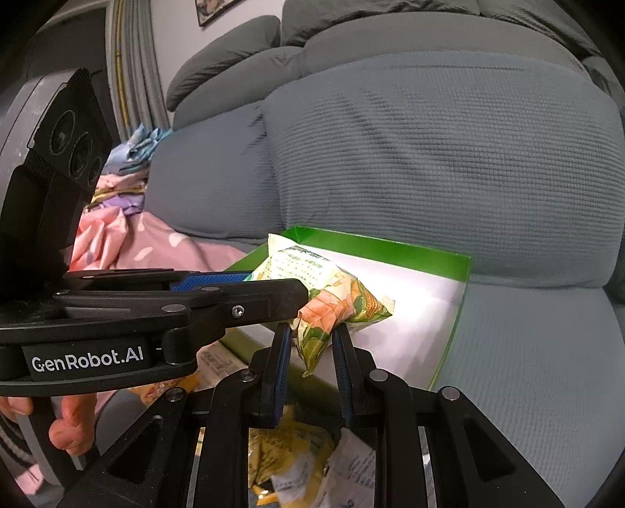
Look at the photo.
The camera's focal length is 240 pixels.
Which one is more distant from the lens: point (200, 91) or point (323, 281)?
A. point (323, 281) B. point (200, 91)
B
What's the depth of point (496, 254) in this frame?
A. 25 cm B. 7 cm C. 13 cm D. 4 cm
A
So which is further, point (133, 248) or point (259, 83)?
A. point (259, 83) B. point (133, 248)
B
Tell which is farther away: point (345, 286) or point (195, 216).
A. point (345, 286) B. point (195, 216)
B
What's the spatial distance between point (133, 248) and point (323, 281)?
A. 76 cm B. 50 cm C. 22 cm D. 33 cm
A
